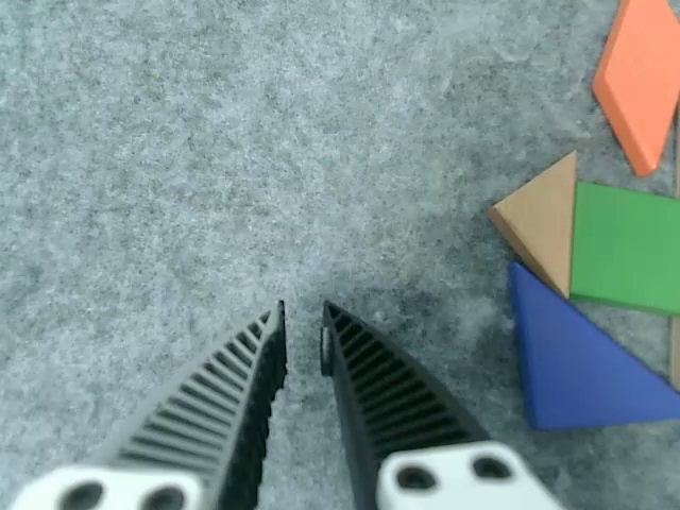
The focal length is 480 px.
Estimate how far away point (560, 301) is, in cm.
14.0
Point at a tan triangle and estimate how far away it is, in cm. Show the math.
Pixel: (542, 218)
Edges: (491, 219), (573, 224)
Span in the image = √((573 - 491)² + (224 - 219)²) = 82 px
True span ≈ 2.4 cm
Distance = focal length · true span / span in the image = 480 · 2.4 / 82 = 14.0 cm
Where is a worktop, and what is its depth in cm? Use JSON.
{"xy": [160, 128], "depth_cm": 16.6}
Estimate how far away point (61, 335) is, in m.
0.152
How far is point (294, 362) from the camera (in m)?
0.149
